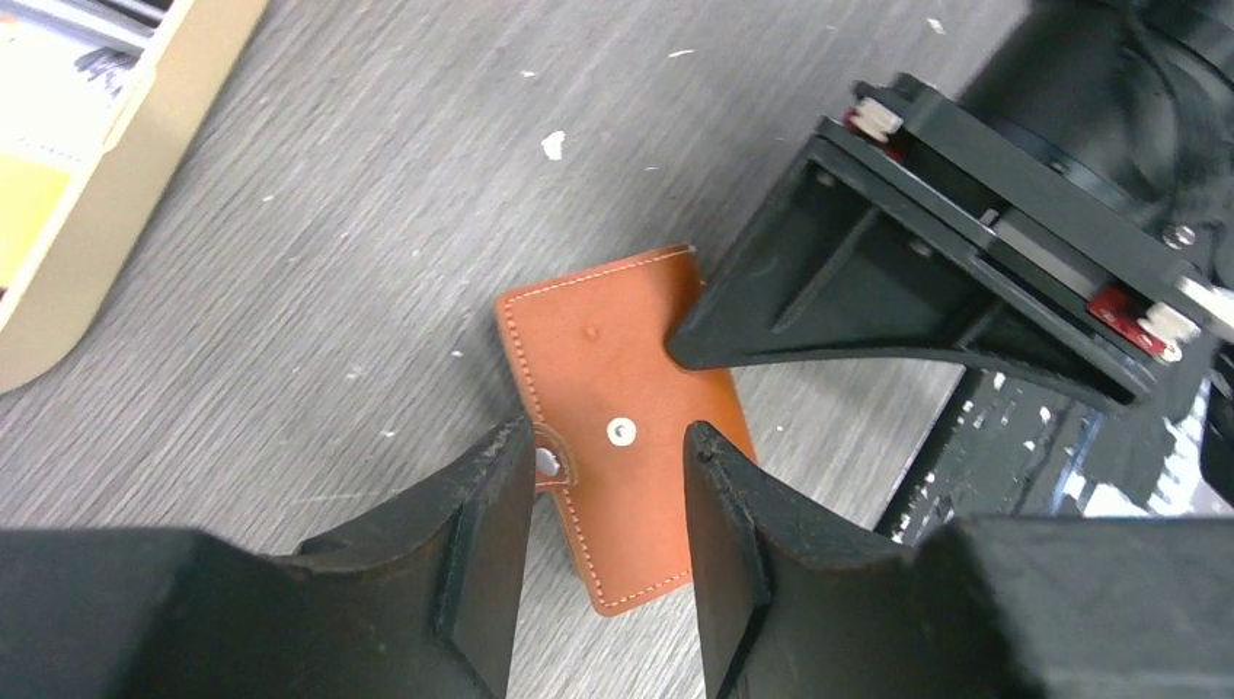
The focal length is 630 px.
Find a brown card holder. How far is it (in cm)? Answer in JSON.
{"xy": [614, 401], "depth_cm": 19.5}
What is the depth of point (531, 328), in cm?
19.2
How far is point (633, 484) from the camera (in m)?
0.193
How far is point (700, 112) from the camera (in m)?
0.244
